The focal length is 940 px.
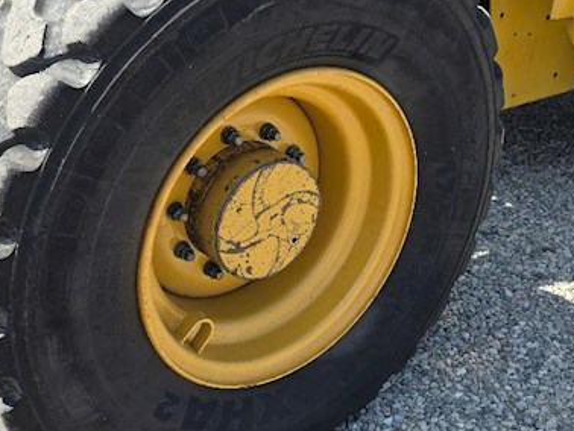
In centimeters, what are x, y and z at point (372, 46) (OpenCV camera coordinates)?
(20, -40, 221)

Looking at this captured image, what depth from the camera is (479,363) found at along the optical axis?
294 centimetres

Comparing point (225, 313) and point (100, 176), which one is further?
point (225, 313)

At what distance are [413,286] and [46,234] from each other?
1160mm

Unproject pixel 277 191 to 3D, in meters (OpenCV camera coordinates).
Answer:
(-0.03, -0.06, 2.31)

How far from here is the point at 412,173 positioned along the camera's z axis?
2.48 metres

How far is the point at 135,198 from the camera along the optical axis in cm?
193

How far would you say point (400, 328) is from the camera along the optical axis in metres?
2.64

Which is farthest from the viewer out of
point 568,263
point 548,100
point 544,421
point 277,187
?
point 548,100

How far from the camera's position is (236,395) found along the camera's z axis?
235 centimetres

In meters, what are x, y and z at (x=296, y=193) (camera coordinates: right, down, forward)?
(0.02, -0.06, 2.35)

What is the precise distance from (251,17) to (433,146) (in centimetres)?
71

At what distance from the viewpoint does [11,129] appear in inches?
69.6

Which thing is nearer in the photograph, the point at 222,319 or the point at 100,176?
the point at 100,176

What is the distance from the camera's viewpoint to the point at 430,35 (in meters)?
2.29

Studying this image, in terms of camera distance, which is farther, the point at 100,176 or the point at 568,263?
the point at 568,263

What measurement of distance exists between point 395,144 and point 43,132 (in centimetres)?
99

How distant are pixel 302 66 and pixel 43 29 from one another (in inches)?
24.4

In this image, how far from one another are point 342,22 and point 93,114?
0.64 m

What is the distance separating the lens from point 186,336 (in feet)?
7.60

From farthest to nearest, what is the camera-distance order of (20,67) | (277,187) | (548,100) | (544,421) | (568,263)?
(548,100) > (568,263) > (544,421) > (277,187) > (20,67)

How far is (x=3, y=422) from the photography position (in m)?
1.94

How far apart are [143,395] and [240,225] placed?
1.52ft
